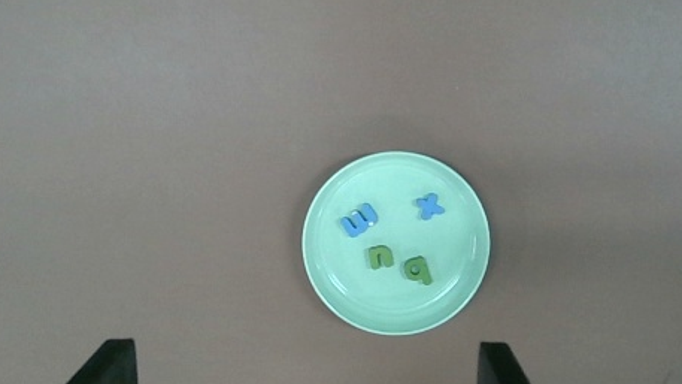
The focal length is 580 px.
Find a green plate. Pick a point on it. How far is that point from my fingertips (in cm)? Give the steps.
Where the fingertips would meet: at (307, 374), depth ≈ 16.4 cm
Green plate: at (396, 242), depth ≈ 63.8 cm
Ahead = object depth - fingertip depth = 63.8 - 16.4 = 47.4 cm
Right of the fingertips ≈ 6.8 cm
Down from the fingertips ≈ 3.3 cm
Total distance = √(ahead² + right² + down²) = √(47.4² + 6.8² + 3.3²) = 48.0 cm
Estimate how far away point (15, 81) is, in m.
0.630
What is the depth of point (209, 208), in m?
0.642
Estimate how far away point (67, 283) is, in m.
0.651
